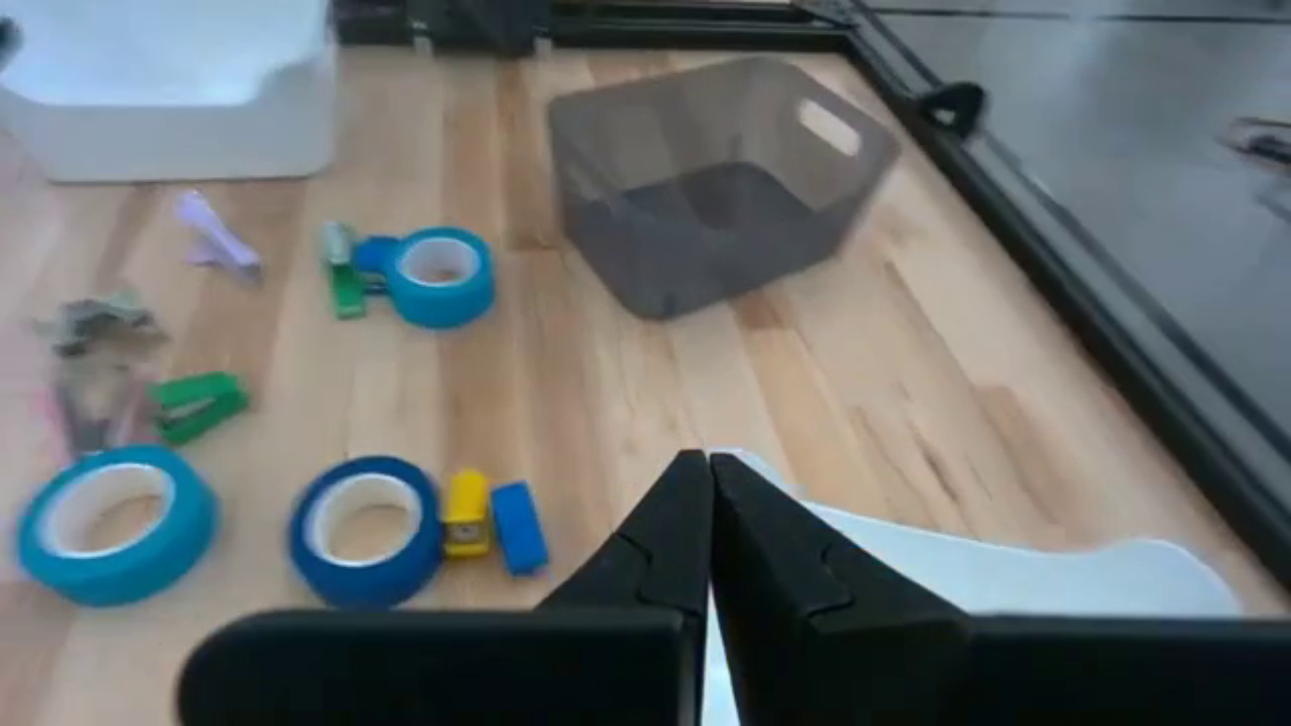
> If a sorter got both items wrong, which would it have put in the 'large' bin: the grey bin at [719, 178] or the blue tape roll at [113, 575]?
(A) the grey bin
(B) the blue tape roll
B
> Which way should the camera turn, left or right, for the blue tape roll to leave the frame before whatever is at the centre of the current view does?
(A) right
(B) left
A
